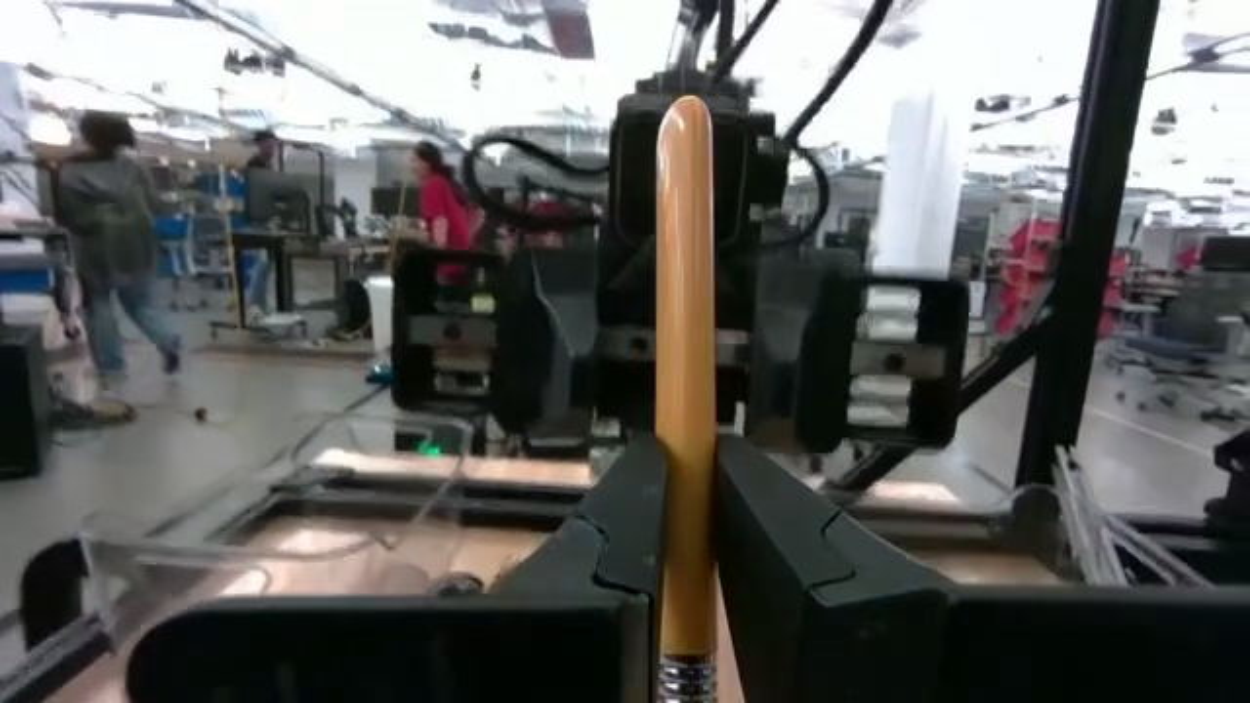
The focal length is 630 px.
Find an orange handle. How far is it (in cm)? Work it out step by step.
Pixel: (684, 153)
Edges: (686, 98), (686, 655)
Span in the image = 655 − 98 = 557 px
True span ≈ 9.3 cm
Distance from the camera = focal length × true span / span in the image = 630 × 9.3 / 557 = 10.5 cm
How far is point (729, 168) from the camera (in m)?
0.22
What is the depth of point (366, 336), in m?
5.11
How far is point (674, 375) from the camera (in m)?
0.10
